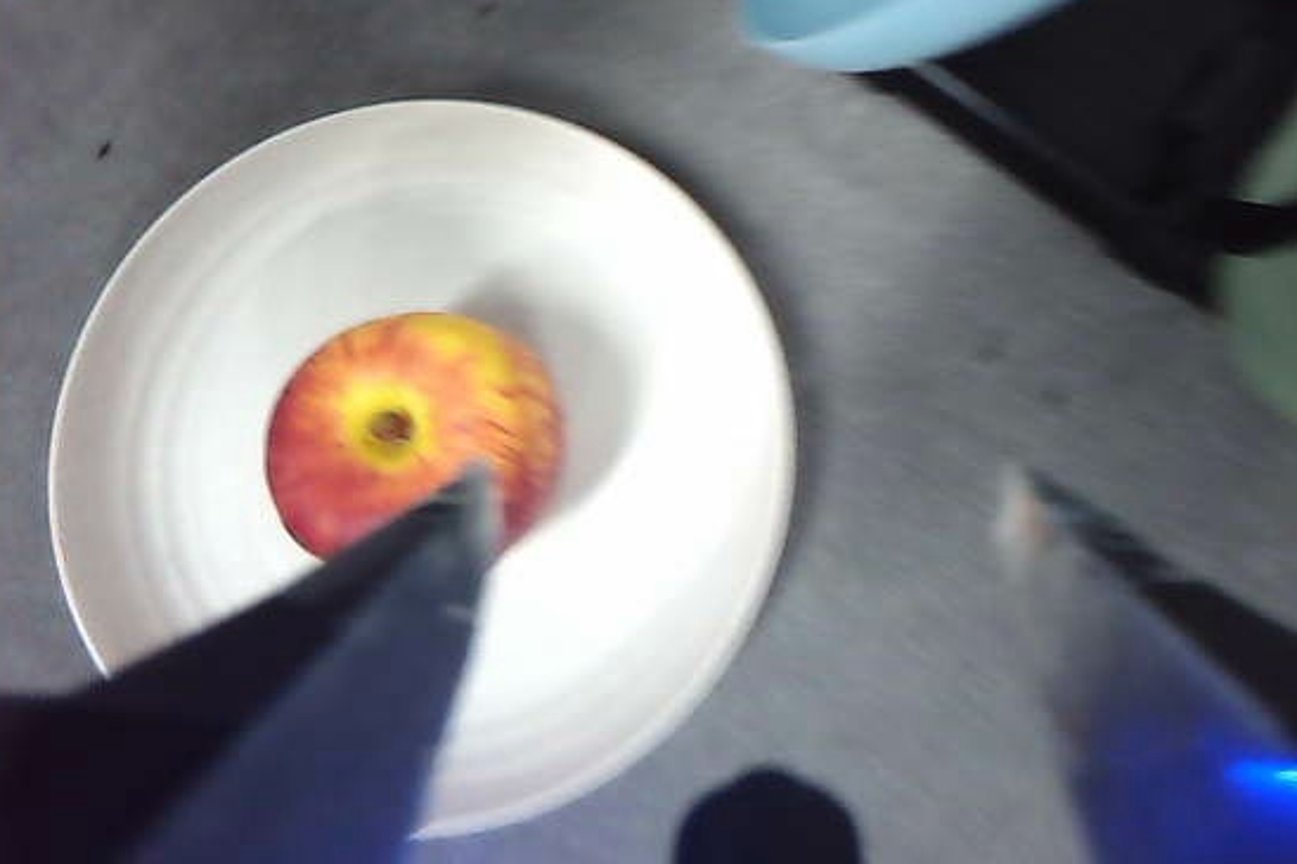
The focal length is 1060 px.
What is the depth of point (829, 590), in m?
0.318
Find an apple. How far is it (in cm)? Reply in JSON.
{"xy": [413, 396], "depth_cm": 24.9}
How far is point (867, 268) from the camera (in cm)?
33.1
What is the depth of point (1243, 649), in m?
0.090
